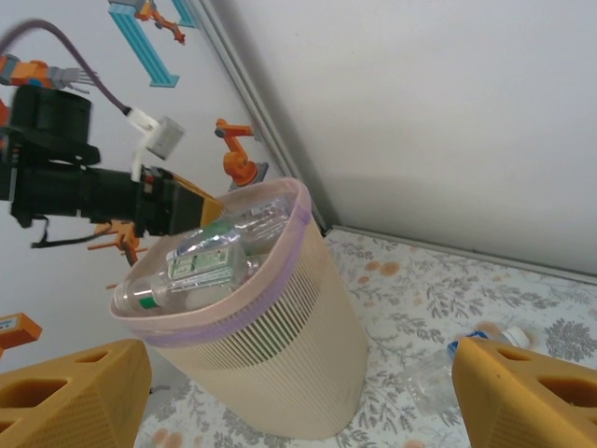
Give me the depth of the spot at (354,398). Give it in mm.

Estimated at 513mm.

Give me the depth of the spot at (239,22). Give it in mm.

Estimated at 762mm.

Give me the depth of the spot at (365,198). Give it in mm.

Estimated at 854mm.

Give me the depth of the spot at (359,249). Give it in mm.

Estimated at 814mm.

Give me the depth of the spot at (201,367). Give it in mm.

Estimated at 422mm.

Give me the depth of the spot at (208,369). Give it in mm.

Estimated at 421mm.

